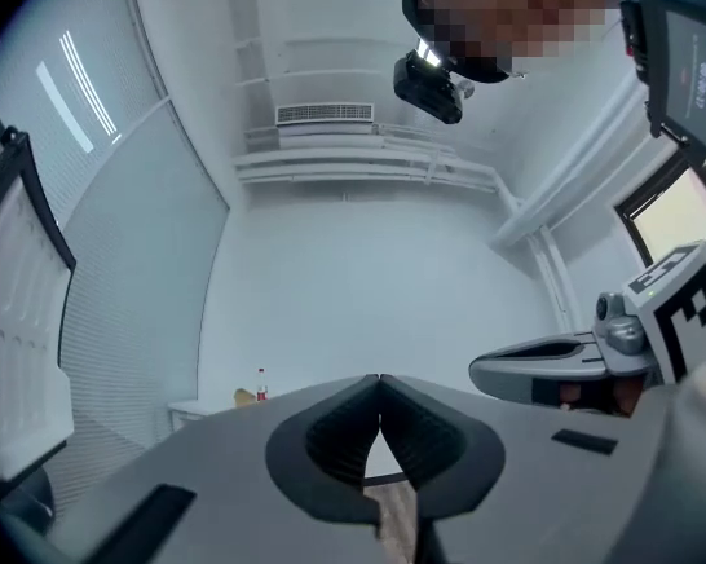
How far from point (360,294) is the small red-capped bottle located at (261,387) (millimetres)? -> 983 mm
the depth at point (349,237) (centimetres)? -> 184.2 cm
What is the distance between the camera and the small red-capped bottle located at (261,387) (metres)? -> 1.059 m
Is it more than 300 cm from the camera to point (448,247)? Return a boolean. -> false
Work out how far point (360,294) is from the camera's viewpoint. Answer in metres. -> 1.624 m
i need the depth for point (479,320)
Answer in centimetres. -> 152.5 cm
